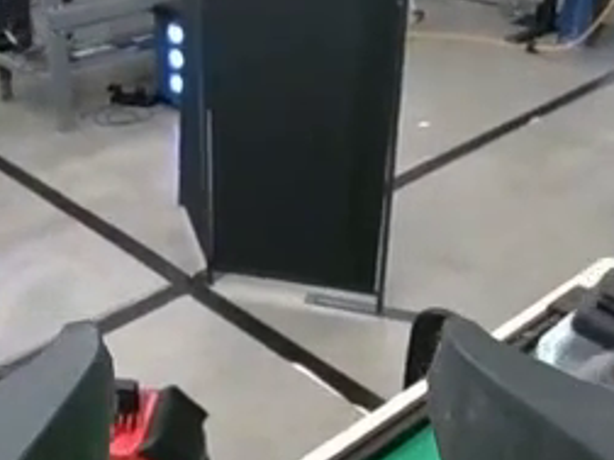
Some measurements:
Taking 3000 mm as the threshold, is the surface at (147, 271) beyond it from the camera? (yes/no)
no

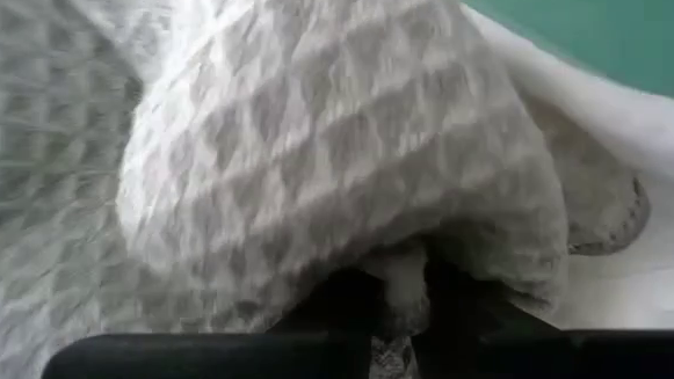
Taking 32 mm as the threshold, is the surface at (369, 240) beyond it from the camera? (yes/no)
yes

